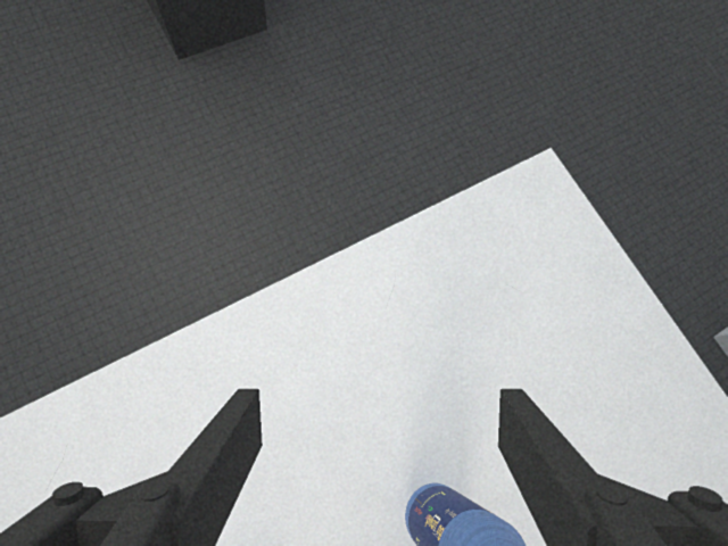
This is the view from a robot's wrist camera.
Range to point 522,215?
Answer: About 513 millimeters
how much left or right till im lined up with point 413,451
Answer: 35 millimeters right
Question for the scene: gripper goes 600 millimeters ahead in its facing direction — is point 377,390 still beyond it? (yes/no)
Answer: No
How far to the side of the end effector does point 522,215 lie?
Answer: 166 millimeters right
